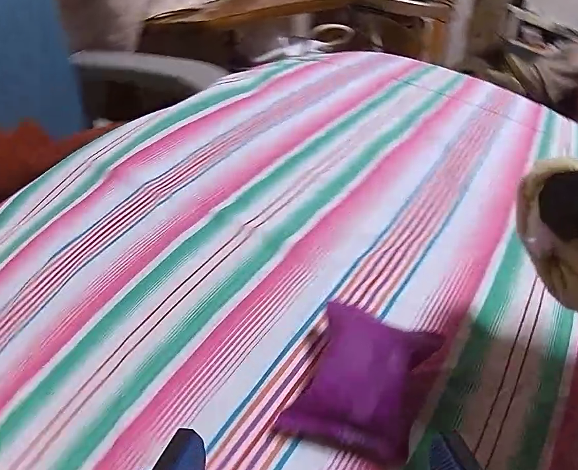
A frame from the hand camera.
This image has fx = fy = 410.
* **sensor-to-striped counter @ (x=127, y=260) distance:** 25 cm.
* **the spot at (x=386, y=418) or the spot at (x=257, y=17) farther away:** The spot at (x=257, y=17).
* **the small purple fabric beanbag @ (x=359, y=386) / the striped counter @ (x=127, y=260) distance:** 17 cm.
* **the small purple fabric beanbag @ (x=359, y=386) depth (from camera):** 15 cm.
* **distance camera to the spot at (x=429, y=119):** 39 cm.
